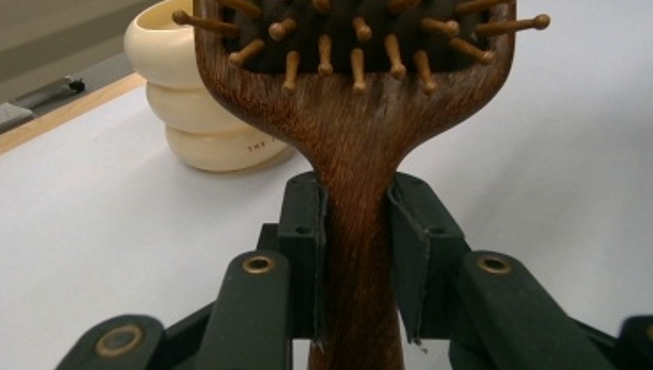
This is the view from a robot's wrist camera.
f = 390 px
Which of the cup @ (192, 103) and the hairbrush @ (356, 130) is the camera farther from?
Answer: The cup, I'd say.
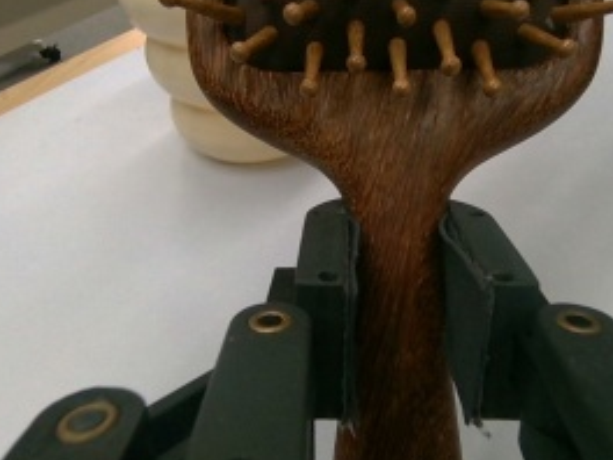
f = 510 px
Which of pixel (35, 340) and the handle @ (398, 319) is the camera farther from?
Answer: Pixel (35, 340), I'd say.
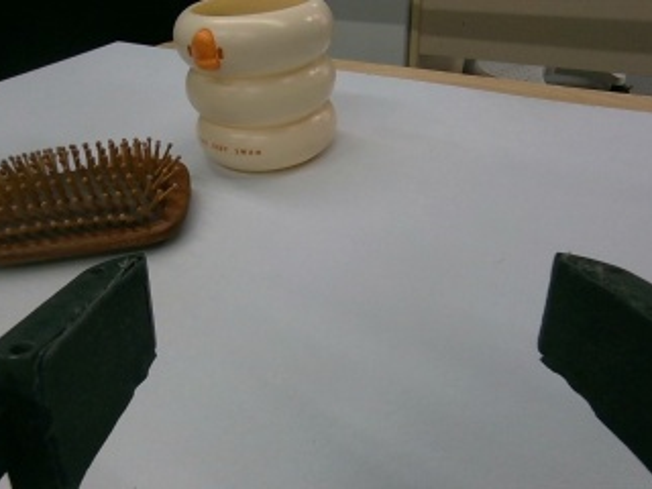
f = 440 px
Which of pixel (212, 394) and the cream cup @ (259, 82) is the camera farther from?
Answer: The cream cup @ (259, 82), I'd say.
